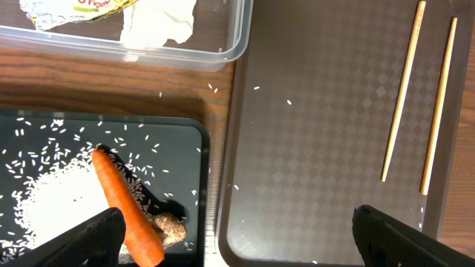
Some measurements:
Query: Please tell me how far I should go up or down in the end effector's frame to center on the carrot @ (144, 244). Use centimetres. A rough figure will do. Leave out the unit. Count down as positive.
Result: +13
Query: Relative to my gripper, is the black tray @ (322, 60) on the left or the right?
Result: right
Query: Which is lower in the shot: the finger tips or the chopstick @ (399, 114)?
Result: the finger tips
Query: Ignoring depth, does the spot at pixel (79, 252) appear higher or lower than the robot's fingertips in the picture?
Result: lower
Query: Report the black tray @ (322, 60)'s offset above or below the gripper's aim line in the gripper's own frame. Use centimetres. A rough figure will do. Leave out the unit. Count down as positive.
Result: -2
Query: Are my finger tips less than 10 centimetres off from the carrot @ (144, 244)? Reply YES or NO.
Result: NO
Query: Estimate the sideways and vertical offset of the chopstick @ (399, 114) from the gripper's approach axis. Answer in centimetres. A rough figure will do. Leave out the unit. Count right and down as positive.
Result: +21, +5
